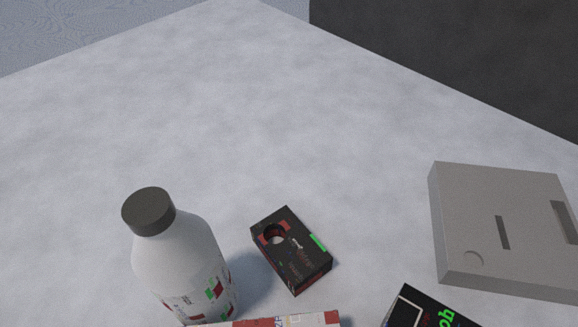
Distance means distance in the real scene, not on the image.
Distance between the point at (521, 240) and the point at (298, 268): 9.0 inches
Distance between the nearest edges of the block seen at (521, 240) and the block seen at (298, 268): 4.4 inches
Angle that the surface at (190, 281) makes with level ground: 89°
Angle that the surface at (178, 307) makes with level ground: 90°
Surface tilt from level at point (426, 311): 0°
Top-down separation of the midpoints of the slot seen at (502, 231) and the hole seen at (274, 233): 9.4 inches
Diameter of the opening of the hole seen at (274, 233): 1.0 inches
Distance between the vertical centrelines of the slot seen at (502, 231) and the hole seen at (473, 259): 2.0 inches
